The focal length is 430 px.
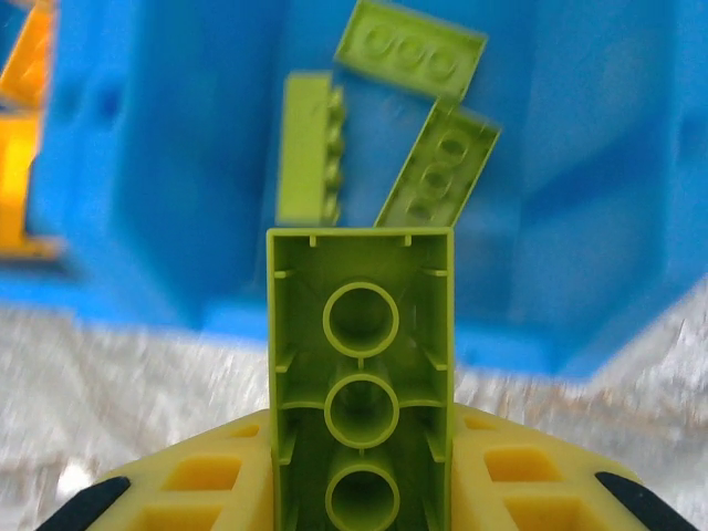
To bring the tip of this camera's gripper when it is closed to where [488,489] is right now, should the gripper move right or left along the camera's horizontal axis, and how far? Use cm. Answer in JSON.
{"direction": "right", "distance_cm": 1.7}

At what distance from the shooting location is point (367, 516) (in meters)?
0.077

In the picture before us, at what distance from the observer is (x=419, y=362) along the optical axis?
3.35 inches

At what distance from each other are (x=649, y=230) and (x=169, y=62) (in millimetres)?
138

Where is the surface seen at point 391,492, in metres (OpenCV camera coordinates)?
(0.007, 0.042, 0.079)

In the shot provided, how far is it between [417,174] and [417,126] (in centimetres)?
3.3

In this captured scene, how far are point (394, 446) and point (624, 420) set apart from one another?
0.169 metres

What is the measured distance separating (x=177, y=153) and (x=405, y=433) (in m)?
0.105

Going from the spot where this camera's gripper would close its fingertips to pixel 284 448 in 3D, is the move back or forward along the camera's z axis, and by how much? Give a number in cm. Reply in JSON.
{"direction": "back", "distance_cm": 1.8}

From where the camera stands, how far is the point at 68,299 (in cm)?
16.7

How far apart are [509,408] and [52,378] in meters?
0.233

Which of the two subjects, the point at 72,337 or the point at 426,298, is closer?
the point at 426,298

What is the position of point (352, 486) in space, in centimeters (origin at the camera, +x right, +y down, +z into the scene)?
(-0.1, 4.3, 8.3)

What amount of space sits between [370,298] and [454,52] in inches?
6.36

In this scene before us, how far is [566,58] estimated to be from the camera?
176 millimetres

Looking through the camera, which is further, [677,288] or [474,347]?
[474,347]

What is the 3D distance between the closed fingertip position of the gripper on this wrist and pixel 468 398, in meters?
0.127

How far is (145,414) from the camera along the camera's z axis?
219 mm

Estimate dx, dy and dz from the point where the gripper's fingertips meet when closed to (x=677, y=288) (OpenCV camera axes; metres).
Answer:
(0.077, -0.030, 0.011)

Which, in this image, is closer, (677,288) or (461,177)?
(677,288)

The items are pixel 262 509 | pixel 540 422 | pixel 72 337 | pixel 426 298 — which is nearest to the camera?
pixel 262 509

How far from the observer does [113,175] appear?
0.107 m

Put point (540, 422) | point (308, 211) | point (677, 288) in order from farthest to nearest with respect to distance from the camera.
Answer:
1. point (540, 422)
2. point (308, 211)
3. point (677, 288)

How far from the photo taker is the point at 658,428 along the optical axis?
0.647 feet

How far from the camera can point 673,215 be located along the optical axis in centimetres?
10.3

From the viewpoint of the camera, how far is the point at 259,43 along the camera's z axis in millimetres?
185

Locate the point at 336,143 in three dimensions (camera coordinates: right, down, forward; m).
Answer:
(-0.008, -0.053, 0.187)
